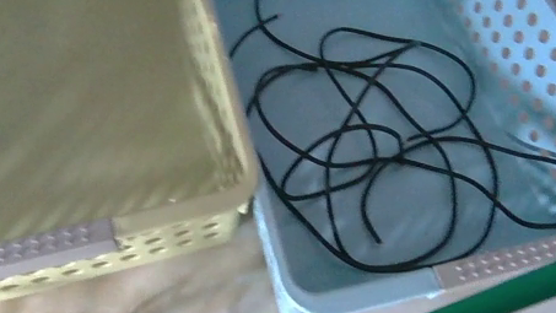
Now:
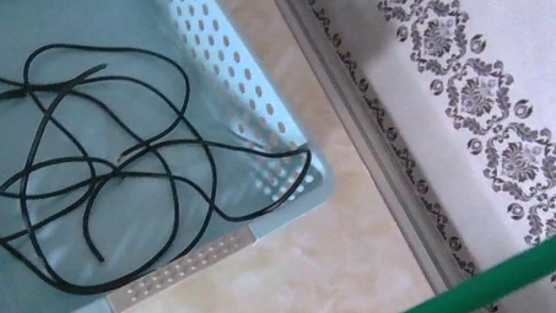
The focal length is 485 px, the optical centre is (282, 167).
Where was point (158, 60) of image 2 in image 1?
[443, 57]
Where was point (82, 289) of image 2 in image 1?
[359, 264]
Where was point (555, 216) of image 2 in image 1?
out of view
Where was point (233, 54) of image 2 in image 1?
[551, 51]
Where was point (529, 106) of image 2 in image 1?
out of view
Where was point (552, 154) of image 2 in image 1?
out of view
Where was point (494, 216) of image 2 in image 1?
out of view
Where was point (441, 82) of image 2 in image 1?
out of view
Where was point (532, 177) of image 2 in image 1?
out of view
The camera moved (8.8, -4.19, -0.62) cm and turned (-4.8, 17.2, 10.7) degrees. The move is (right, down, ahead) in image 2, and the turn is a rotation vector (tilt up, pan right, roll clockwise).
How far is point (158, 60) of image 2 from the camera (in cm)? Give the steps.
Same point in image 1: (443, 57)
Lens distortion: small
With the camera's turn undone = (443, 57) rotated by (4.8, -17.2, -10.7) degrees = (268, 5)
Shift in x = 268 - 158 = 110 px
Pixels from centre = 268 - 282 = -14 px
Depth = (focal length · move right - pixels from centre · move ahead) / shift = (485 · 8.8 - (-14) · (-0.62)) / 110 = (4268 - 8.68) / 110 = 4259.32 / 110 = 38.7 cm
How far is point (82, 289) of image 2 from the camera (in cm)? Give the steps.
Same point in image 1: (359, 264)
Lens distortion: small
With the camera's turn undone = (359, 264) rotated by (4.8, -17.2, -10.7) degrees = (226, 220)
Shift in x = 226 - 82 = 144 px
Pixels from centre = 226 - 282 = -56 px
Depth = (focal length · move right - pixels from centre · move ahead) / shift = (485 · 8.8 - (-56) · (-0.62)) / 144 = (4268 - 34.72) / 144 = 4233.28 / 144 = 29.4 cm
